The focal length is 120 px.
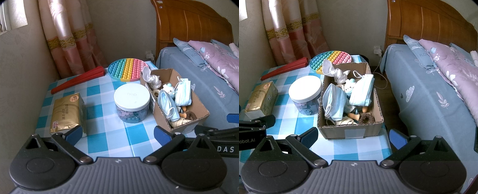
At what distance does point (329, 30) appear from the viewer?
979 millimetres

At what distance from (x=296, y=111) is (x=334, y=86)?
0.150 meters

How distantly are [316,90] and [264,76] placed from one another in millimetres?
406

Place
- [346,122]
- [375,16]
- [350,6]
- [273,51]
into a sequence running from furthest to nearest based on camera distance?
[375,16]
[350,6]
[273,51]
[346,122]

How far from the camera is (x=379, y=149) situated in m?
0.238

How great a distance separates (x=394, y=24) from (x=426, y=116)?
2.657ft

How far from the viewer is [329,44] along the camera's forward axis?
1084mm

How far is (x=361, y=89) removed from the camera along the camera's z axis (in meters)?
0.277

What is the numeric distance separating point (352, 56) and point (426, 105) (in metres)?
0.454

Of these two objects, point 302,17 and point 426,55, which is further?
point 426,55

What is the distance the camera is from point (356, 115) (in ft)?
0.894

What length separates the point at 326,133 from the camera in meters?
0.226

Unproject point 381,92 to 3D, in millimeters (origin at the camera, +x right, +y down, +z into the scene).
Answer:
(229, -46, 1129)

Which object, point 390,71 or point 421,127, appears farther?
point 390,71

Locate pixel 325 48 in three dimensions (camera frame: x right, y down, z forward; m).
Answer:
(-0.313, -0.468, 1.008)

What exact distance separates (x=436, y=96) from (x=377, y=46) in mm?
876

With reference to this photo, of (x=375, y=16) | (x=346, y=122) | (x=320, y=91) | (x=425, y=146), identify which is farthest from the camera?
(x=375, y=16)

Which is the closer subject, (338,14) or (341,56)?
(341,56)

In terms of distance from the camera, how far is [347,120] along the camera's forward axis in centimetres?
25.4

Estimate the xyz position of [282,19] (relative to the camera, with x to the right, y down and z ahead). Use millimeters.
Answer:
(-377, -400, 390)

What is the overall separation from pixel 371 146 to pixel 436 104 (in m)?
0.433

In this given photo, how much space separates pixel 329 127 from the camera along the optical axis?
20.9 cm

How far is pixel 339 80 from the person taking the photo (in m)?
0.341
